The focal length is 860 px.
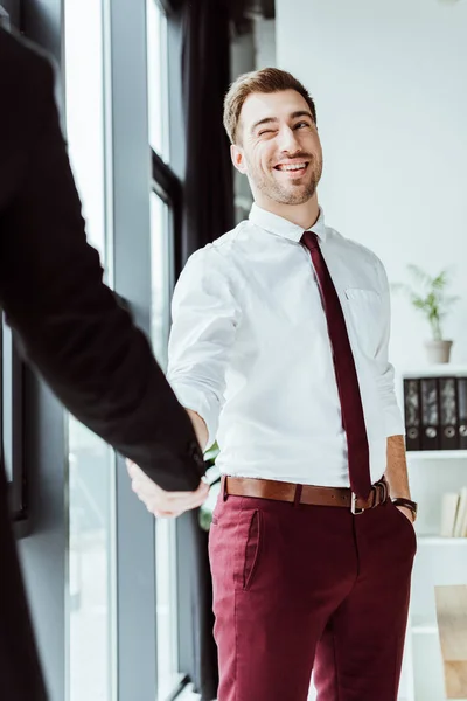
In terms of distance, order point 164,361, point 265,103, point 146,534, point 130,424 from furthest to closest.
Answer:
point 164,361, point 146,534, point 265,103, point 130,424

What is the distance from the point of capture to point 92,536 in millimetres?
2920

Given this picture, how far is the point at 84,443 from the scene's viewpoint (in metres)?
2.79

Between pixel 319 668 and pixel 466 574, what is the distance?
7.01 feet

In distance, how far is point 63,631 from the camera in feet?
6.67

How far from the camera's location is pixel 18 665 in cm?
67

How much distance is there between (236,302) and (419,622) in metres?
2.35

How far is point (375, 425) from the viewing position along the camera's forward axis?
1816 mm

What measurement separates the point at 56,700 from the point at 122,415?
4.93ft

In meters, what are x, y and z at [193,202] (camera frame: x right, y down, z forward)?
(-0.18, -0.65, 3.78)

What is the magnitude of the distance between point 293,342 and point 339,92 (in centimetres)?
261

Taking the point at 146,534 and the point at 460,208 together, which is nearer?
the point at 146,534

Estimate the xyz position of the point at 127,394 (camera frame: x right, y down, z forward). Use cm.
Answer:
(-10, 4, 79)

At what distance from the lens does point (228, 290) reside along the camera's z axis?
1716mm

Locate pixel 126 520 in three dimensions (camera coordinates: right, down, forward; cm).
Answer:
(-39, 61, 309)

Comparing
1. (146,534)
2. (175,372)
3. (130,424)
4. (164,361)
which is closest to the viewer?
(130,424)

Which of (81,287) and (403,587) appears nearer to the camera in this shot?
(81,287)

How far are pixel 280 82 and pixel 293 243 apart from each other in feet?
1.21

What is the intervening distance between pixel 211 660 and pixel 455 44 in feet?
9.84

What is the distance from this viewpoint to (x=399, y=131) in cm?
398

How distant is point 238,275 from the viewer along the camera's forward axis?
176cm

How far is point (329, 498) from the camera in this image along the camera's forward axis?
1.66 m

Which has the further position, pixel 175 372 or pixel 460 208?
pixel 460 208
